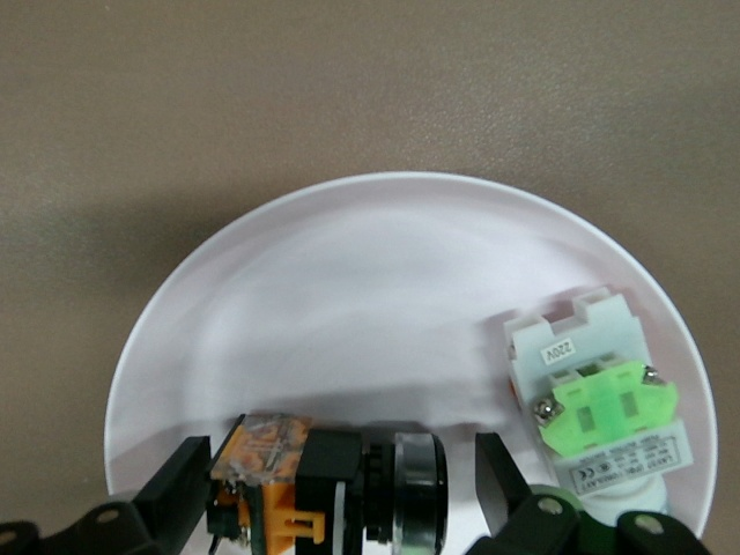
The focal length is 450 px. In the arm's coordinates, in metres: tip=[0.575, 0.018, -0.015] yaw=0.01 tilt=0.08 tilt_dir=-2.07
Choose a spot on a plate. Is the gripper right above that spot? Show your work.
Plate: pixel (350, 303)
Going straight down, the gripper lands at: (342, 442)
Gap right in the image: about 0.006 m
Gap up in the image: about 0.055 m
Image right, in the arm's axes = (cos(yaw), sin(yaw)) = (cos(0.01), sin(0.01)) = (1.000, 0.010)
Image up, in the arm's axes = (-sin(yaw), cos(yaw)) = (-0.010, 1.000)
Move = gap right * image right + gap up * image up = 0.006 * (1.000, 0.010) + 0.055 * (-0.010, 1.000) = (0.005, 0.055) m
Goal = tip + move = (0.575, 0.018) + (0.005, 0.055) = (0.580, 0.073) m
Length of the move = sqrt(0.005^2 + 0.055^2) = 0.055 m
Lined up (within 0.02 m)? 0.055 >= 0.02, so no
